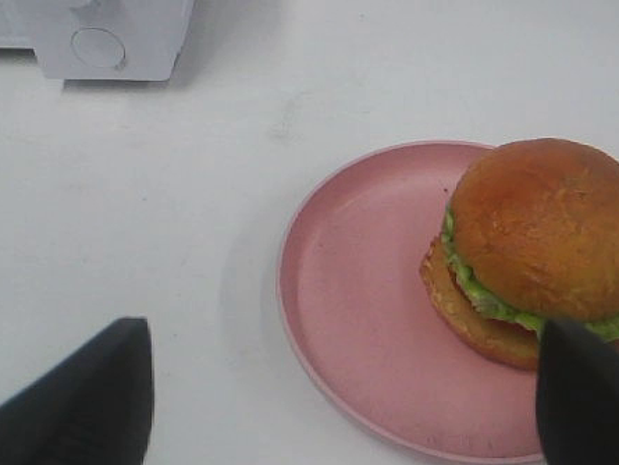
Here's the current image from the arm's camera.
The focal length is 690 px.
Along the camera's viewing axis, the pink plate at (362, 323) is 395 mm out.
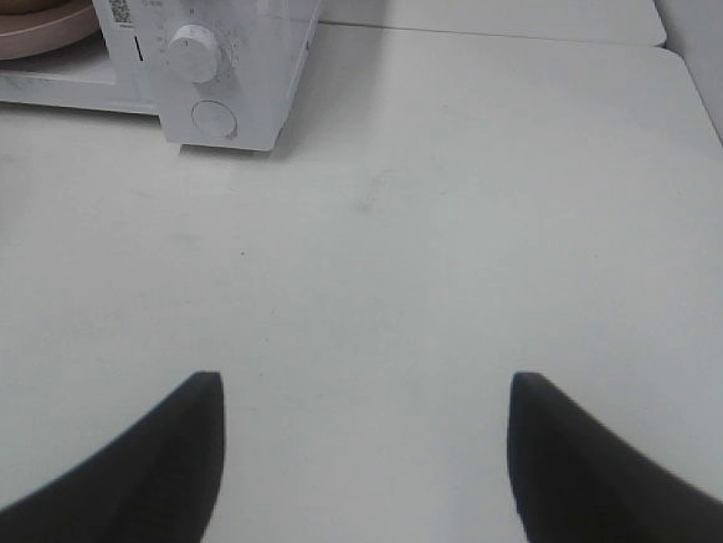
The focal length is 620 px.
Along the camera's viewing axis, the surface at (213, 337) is 422 mm out.
